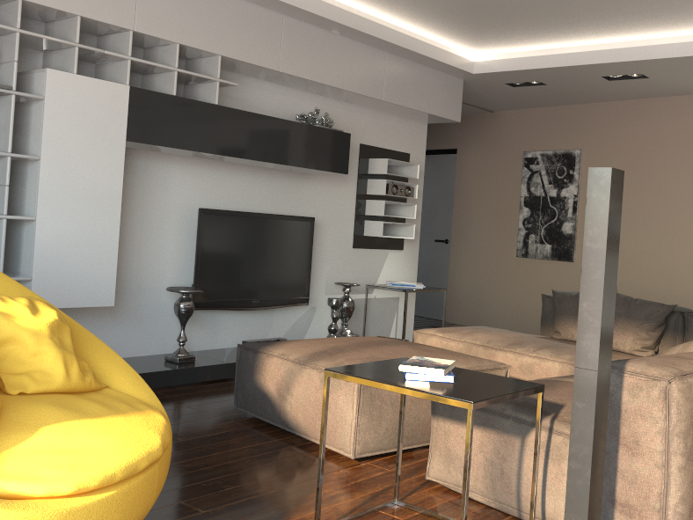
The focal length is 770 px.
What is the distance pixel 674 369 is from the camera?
2.43 m

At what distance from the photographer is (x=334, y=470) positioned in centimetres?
338

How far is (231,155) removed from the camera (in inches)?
203

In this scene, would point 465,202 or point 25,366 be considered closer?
point 25,366

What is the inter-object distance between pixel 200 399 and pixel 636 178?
4.84 metres

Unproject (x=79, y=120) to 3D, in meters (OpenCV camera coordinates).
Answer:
(-1.46, -0.77, 4.36)

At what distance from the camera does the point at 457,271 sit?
30.0 ft

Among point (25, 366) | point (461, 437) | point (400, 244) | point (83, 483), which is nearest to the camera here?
point (83, 483)

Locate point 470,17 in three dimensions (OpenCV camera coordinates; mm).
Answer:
(928, -1822, 5691)

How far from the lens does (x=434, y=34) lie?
6.30 meters

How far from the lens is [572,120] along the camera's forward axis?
7.89m

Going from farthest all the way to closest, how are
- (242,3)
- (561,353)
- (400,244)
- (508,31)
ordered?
(400,244) > (508,31) > (242,3) > (561,353)

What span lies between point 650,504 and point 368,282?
4576mm

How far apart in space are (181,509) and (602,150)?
605 cm

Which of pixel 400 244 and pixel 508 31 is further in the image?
pixel 400 244

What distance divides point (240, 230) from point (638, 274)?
3959mm

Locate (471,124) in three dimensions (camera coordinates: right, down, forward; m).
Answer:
(1.48, -1.60, 9.01)

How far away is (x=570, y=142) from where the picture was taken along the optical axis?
7914mm

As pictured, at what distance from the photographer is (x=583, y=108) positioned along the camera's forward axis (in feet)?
25.6

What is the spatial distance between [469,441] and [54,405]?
1235 mm

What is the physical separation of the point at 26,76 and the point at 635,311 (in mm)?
3723

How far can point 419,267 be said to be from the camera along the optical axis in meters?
9.71

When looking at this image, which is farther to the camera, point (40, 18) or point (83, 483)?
point (40, 18)
